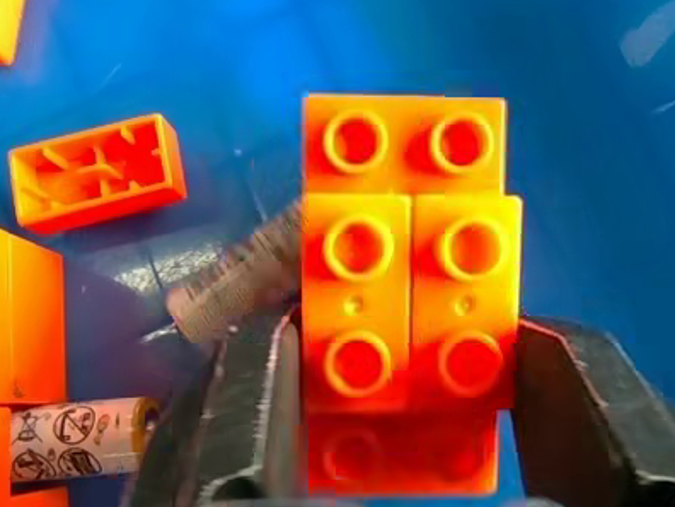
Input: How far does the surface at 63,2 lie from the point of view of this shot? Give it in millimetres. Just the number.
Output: 159
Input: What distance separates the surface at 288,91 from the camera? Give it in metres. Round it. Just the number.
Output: 0.15
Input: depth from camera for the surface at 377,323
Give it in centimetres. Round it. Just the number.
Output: 10
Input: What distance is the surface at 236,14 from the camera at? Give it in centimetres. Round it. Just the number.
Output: 15
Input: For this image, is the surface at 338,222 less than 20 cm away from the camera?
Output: Yes
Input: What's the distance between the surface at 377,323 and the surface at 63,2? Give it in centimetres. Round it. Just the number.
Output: 11
